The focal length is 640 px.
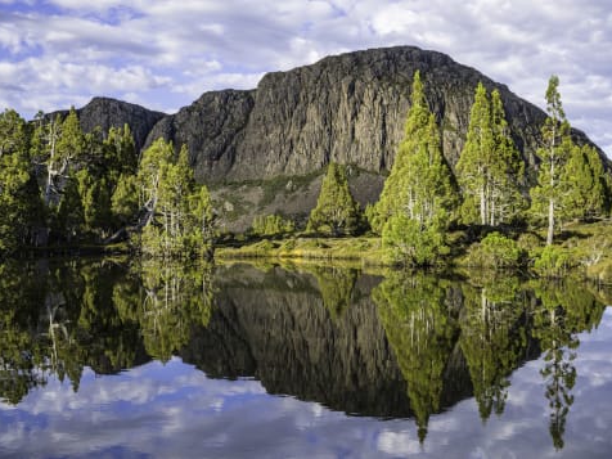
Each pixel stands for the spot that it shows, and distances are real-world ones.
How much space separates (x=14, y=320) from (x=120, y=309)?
187 inches

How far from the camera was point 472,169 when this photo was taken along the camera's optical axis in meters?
60.1

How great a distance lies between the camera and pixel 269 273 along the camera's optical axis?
167ft

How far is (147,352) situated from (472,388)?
956 centimetres

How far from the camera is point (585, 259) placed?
40.0 metres

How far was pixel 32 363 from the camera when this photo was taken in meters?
16.9

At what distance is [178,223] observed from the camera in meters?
69.6

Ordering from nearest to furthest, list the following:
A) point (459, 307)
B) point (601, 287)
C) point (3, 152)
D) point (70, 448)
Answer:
point (70, 448), point (459, 307), point (601, 287), point (3, 152)

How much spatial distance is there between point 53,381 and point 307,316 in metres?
13.3

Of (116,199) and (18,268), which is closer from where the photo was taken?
(18,268)

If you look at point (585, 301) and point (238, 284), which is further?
point (238, 284)

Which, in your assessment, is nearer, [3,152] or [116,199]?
[3,152]

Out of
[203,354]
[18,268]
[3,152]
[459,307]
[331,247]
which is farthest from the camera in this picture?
[331,247]

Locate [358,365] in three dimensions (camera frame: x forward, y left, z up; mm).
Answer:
(17650, -1433, -3750)

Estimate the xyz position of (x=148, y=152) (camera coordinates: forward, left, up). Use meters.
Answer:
(74.14, 18.24, 8.93)

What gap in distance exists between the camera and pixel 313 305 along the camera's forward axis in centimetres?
3036

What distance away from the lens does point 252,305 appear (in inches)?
1203

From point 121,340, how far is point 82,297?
10953 millimetres

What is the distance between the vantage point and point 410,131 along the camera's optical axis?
61562mm

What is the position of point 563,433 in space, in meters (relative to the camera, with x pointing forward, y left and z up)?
(11.81, -4.74, -3.76)

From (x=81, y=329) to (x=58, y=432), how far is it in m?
10.6

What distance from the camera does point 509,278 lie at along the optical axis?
1578 inches

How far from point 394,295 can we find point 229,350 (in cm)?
1408
